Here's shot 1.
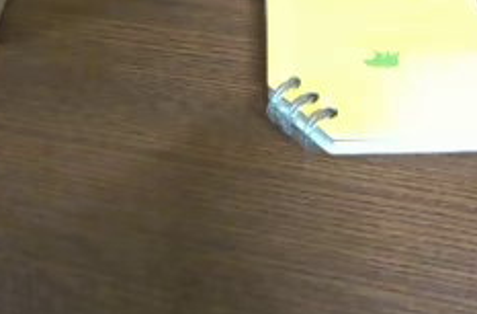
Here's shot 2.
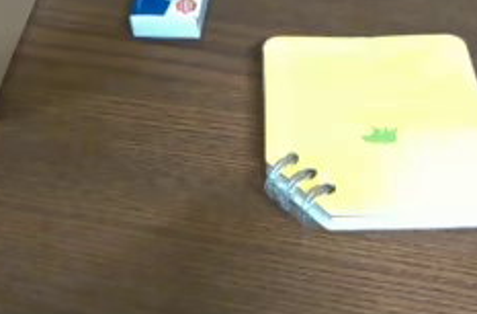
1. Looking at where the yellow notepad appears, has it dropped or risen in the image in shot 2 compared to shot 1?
dropped
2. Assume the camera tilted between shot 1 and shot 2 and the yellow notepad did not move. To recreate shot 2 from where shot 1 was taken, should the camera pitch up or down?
up
